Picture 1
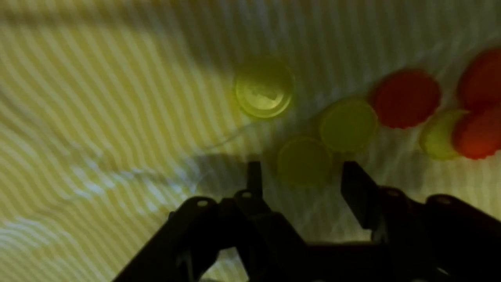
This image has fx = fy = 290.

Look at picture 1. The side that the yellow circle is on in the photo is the right.
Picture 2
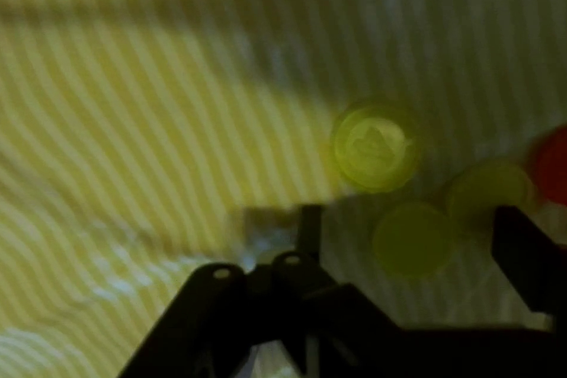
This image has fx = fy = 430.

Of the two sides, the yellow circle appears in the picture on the right.
